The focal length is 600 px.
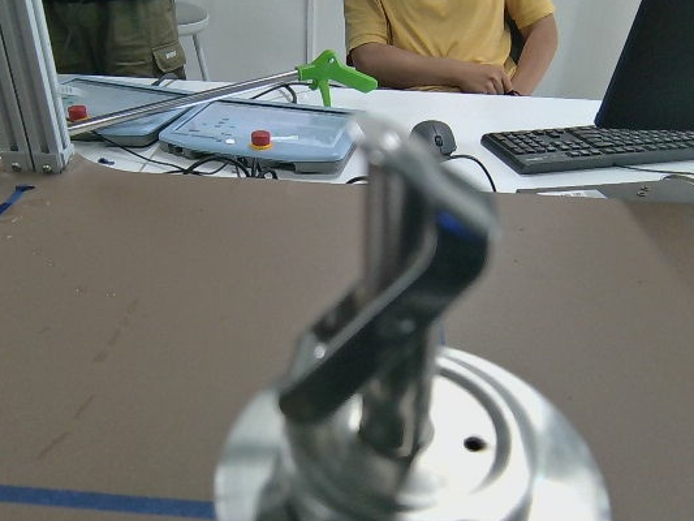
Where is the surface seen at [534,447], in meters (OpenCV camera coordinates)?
(0.061, 0.061, 0.197)

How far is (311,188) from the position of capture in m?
0.631

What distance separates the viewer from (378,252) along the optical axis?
0.515 ft

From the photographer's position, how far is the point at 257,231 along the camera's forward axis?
54.9cm

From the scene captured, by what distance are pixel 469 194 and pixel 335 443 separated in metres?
0.090

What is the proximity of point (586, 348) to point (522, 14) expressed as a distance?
1.355 metres

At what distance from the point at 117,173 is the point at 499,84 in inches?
41.29

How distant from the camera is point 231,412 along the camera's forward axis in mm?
362

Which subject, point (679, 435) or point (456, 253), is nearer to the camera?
point (456, 253)

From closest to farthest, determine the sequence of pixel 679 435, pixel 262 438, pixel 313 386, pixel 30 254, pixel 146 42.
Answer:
pixel 313 386
pixel 262 438
pixel 679 435
pixel 30 254
pixel 146 42

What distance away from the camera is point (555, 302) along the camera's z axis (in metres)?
0.476

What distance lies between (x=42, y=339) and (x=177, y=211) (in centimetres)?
19.9

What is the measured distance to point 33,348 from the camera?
40.1 centimetres

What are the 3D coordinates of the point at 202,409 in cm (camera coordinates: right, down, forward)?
(-8.8, 9.1, 36.3)

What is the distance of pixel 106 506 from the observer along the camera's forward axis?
0.302 metres

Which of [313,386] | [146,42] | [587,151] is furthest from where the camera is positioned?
[146,42]

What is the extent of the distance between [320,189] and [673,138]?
2.382ft

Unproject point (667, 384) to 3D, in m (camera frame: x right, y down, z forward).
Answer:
(0.212, 0.082, 0.403)

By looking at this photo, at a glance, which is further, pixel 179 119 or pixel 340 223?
pixel 179 119

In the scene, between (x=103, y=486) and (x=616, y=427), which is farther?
(x=616, y=427)

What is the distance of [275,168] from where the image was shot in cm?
90.5

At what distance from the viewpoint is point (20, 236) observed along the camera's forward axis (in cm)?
52.3

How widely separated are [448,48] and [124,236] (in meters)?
1.241
